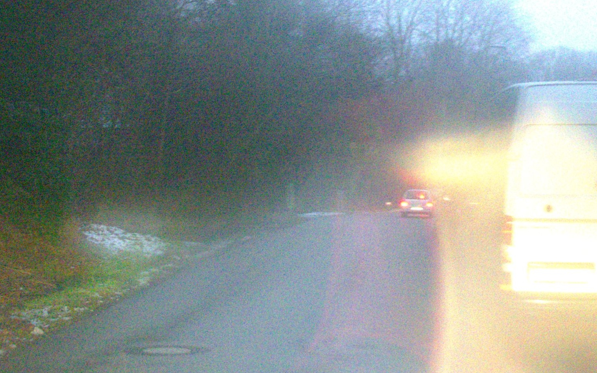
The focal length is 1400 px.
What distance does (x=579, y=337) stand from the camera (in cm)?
1277

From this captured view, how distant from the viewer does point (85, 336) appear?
44.5ft

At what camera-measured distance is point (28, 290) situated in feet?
62.6

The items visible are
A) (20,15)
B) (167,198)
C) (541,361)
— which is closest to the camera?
(541,361)

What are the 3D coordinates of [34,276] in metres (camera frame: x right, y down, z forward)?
(-4.02, 1.35, 21.29)

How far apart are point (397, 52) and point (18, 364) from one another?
37536 millimetres

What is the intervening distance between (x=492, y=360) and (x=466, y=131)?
213 cm

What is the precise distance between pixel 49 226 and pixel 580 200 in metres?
12.4

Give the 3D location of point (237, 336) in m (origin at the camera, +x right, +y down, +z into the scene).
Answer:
(-0.62, 1.51, 14.16)

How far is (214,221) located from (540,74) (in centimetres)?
3239

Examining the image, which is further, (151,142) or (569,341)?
(151,142)

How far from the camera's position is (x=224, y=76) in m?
35.9

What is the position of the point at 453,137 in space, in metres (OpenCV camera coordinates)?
(1.44, -0.45, 12.93)

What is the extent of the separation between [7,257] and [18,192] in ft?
5.13

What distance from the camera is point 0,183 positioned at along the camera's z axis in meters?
21.1

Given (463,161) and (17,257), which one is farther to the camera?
(17,257)

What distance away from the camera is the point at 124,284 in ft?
61.9

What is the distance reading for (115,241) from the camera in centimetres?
2748

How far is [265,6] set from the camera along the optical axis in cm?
4519

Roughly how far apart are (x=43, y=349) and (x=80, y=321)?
8.67 feet

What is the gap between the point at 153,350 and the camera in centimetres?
1250

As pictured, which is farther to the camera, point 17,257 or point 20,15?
point 17,257

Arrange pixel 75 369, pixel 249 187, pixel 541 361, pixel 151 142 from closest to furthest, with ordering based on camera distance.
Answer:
pixel 75 369, pixel 541 361, pixel 151 142, pixel 249 187
